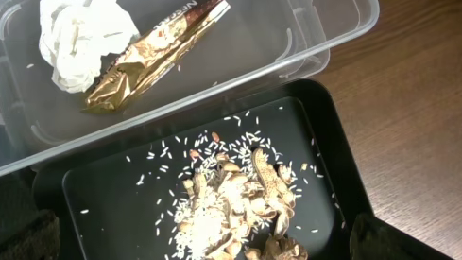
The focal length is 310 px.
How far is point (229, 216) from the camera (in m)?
0.288
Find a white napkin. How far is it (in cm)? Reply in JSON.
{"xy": [89, 29], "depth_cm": 25.9}
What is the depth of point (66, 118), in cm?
29.2
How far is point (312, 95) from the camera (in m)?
0.296
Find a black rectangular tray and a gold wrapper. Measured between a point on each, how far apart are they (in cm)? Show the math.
Black rectangular tray: at (118, 248), depth: about 28.7 cm
Gold wrapper: at (152, 55), depth: about 28.3 cm
Difference across the image: about 18.3 cm
Depth difference = 28.7 - 28.3 = 0.4 cm
Straight-line distance = sqrt(difference across the image^2 + depth difference^2) = sqrt(18.3^2 + 0.4^2) = 18.3 cm
